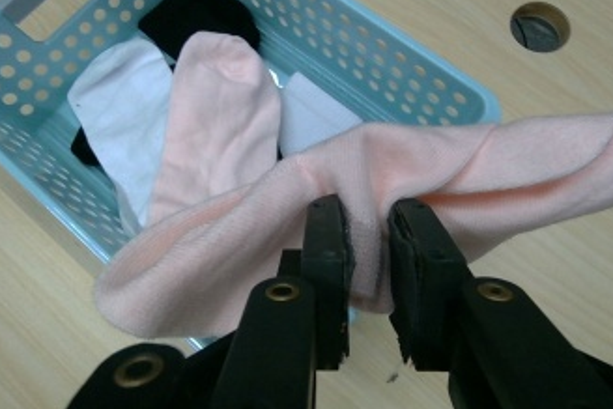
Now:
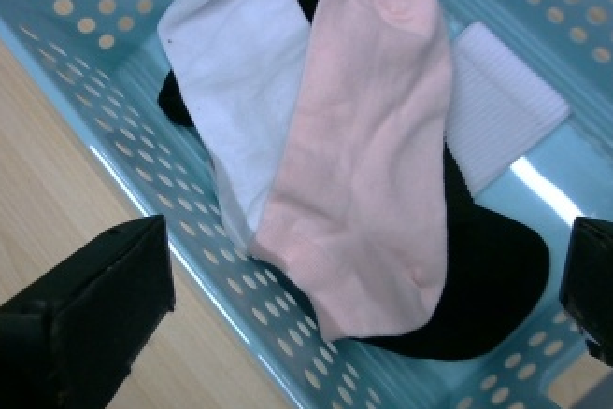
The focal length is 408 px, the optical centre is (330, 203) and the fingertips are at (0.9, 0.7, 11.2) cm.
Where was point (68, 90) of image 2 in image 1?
out of view
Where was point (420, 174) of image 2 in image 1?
[259, 174]
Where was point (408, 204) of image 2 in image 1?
[247, 191]
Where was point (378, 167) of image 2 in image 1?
[228, 172]
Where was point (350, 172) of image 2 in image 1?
[208, 178]
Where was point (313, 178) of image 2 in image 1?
[180, 183]
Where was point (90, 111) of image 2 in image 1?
[15, 154]
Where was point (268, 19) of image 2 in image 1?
[150, 83]
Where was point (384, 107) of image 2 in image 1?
[230, 133]
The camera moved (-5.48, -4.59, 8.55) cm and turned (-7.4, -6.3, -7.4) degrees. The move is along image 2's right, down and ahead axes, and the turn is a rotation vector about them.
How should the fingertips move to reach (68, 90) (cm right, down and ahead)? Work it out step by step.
Same point in image 1: out of view, so can't triangulate
Depth ≈ 16.8 cm
Right of the camera = (x - centre x) * depth / focal length = (68 - 330) * 16.8 / 408 = -10.8 cm
Down from the camera = (y - centre y) * depth / focal length = (90 - 203) * 16.8 / 408 = -4.7 cm
Offset = (right, down, depth) - fingertips = (-10.8, -4.7, 16.8) - (0.9, 0.7, 11.2) = (-11.7, -5.4, 5.6) cm
Between the fingers? no
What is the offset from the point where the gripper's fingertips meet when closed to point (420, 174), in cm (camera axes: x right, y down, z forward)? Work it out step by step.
Same point in image 1: (259, 174)
Lens distortion: small
Without the rotation = (259, 174) rotated by (7.4, 6.3, 7.4) degrees = (311, 115)
Disparity in x = 311 - 420 = -109 px
Pixels from centre = 311 - 330 = -19 px
Depth = (focal length * move right - pixels from centre * move ahead) / disparity = (408 * (-5.48) - (-19) * 8.55) / (-109) = (-2235.84 - (-162.45)) / (-109) = -2073.39 / (-109) = 19.0 cm
Right of the camera = (x - centre x) * depth / focal length = (420 - 330) * 19.0 / 408 = 4.2 cm
Down from the camera = (y - centre y) * depth / focal length = (174 - 203) * 19.0 / 408 = -1.4 cm
Offset = (right, down, depth) - fingertips = (4.2, -1.4, 19.0) - (0.9, 0.7, 11.2) = (3.3, -2.1, 7.8) cm
Between the fingers? no
